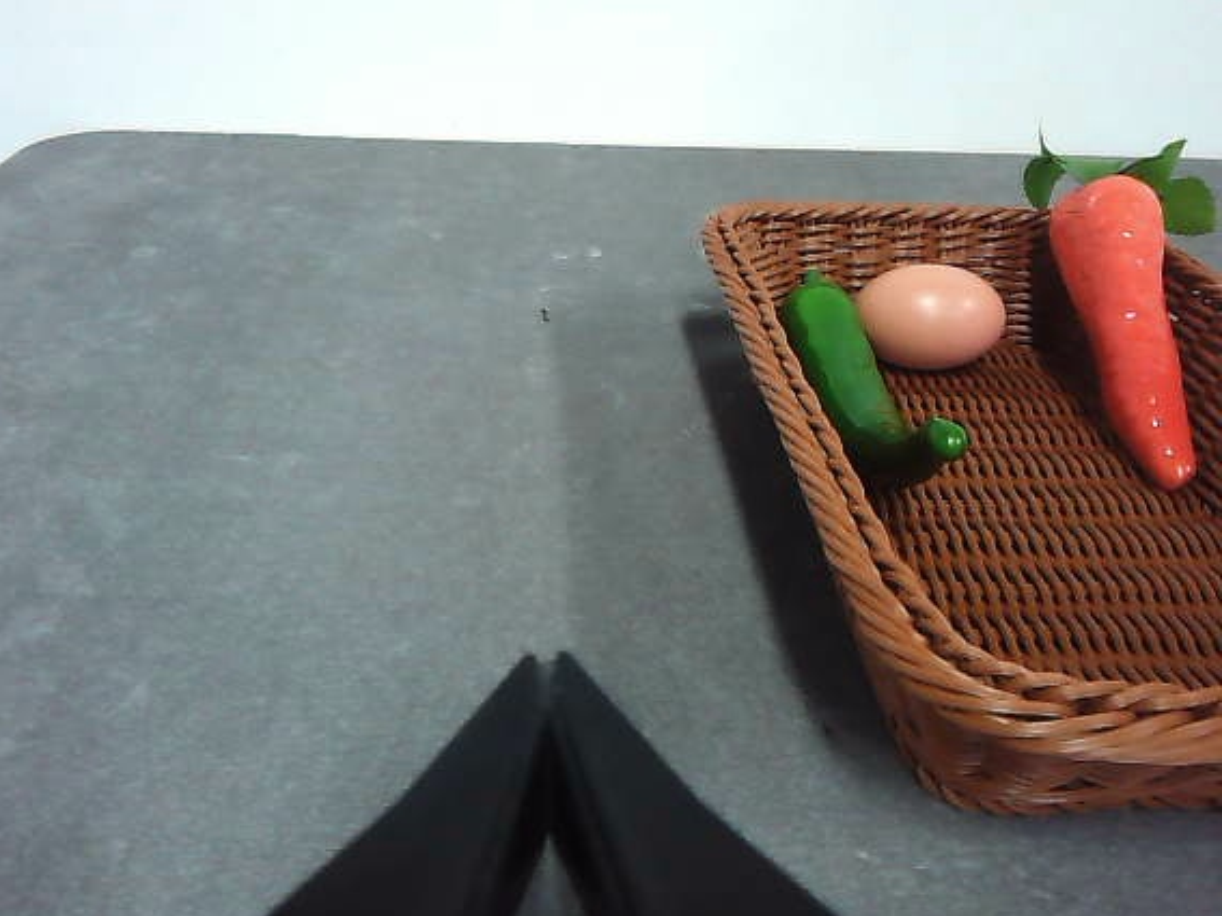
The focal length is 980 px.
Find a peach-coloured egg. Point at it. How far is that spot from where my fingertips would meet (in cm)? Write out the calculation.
Where the fingertips would meet: pixel (556, 680), depth ≈ 12.3 cm
Peach-coloured egg: pixel (929, 315), depth ≈ 39.4 cm
Forward = object depth − fingertip depth = 39.4 − 12.3 = 27.1 cm
Right of the fingertips ≈ 15.2 cm
Down from the fingertips ≈ -8.2 cm
Total distance = √(forward² + right² + down²) = √(27.1² + 15.2² + (-8.2)²) = 32.1 cm
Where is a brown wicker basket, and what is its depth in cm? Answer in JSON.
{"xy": [1009, 639], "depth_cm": 28.4}
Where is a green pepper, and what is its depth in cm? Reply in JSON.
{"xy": [852, 367], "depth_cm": 35.3}
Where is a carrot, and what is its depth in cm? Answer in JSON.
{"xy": [1128, 315], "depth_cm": 37.2}
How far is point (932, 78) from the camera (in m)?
0.702
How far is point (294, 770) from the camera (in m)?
0.251
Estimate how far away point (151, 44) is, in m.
0.663
